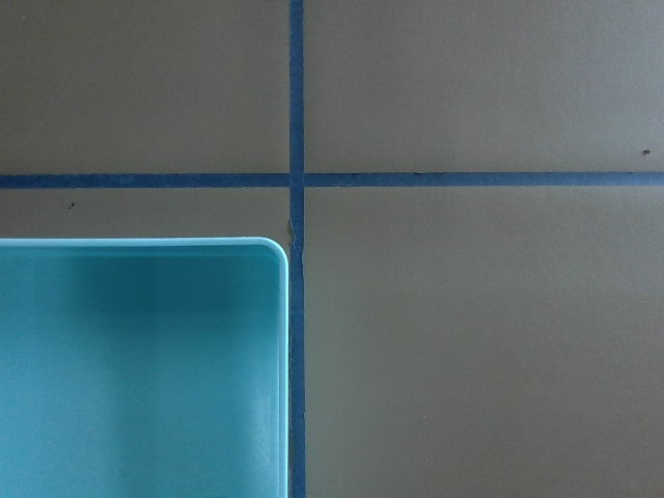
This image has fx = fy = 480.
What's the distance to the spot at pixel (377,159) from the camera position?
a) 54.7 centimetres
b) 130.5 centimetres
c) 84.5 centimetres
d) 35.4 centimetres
d) 35.4 centimetres
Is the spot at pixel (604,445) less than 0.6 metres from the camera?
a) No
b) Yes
b) Yes
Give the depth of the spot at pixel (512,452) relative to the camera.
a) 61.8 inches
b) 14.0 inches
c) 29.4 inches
b) 14.0 inches
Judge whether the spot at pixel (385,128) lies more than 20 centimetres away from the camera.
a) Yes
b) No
a) Yes
